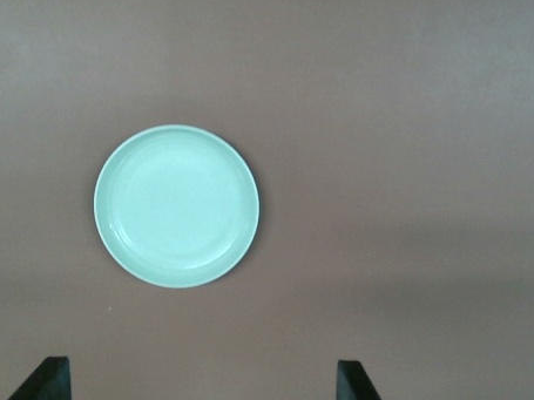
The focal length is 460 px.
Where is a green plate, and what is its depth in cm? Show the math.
Position in the image: (176, 194)
Opposite edges: (94, 206), (258, 206)
Apparent size = 258 - 94 = 164 px
True size ~ 19.8 cm
Distance from the camera = focal length * true size / apparent size = 460 * 19.8 / 164 = 55.5 cm
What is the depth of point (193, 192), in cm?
56.3
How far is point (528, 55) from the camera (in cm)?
53.0
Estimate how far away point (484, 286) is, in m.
0.581
